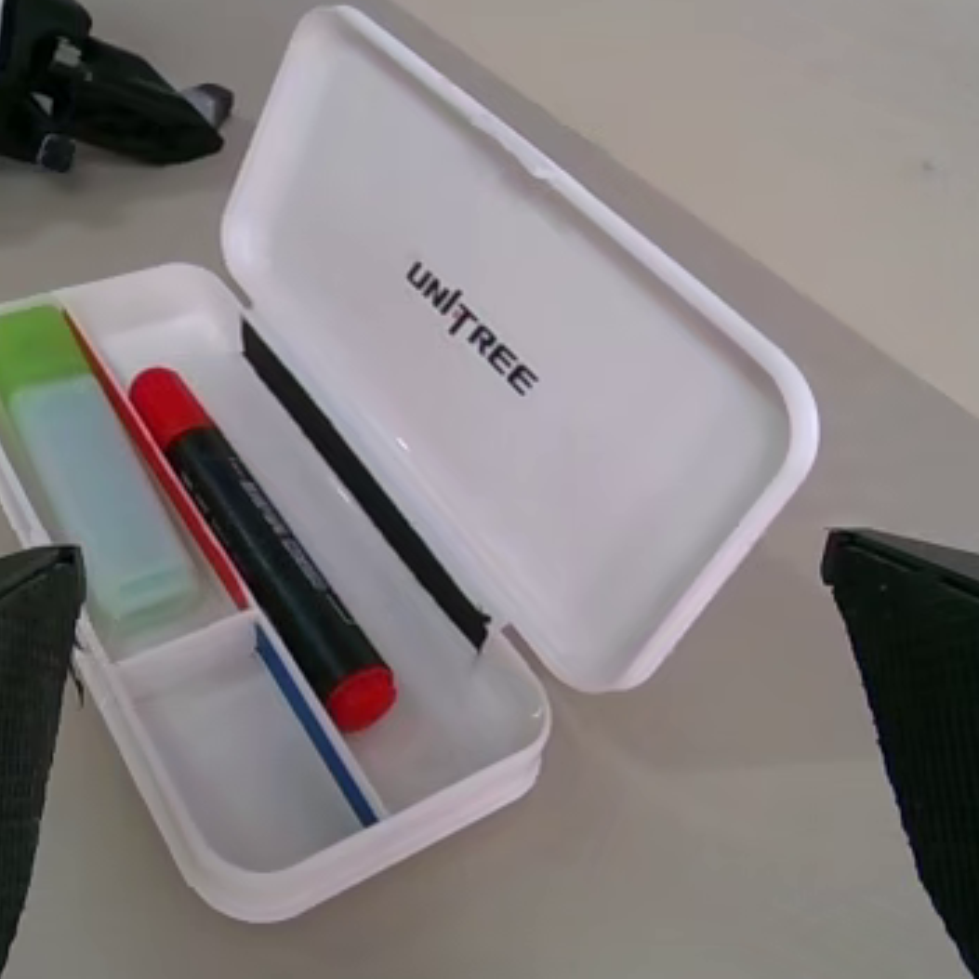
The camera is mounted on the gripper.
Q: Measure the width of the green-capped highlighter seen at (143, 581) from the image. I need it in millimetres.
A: 26
